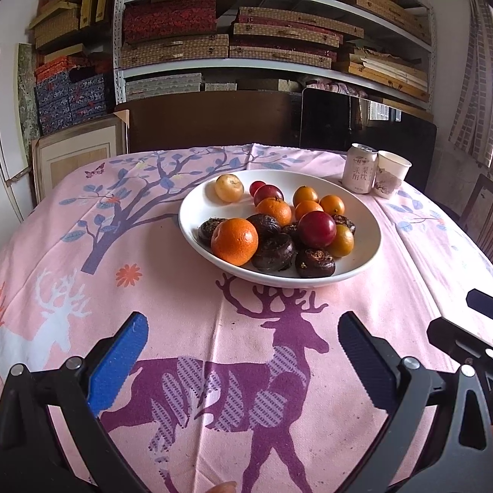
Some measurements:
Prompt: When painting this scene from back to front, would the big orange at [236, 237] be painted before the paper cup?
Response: no

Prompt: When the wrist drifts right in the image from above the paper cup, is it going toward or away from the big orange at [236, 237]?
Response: away from

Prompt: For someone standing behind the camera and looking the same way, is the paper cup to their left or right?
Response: right

